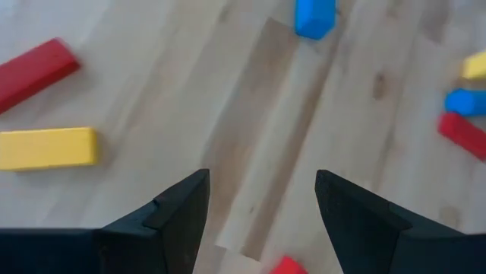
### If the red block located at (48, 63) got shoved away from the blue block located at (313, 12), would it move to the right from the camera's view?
no

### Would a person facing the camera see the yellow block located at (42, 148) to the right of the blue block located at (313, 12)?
yes

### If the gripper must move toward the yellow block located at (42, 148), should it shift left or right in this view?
left

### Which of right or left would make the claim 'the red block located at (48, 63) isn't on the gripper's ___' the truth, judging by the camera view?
right

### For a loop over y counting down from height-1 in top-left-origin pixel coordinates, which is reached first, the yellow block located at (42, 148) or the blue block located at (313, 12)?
the yellow block

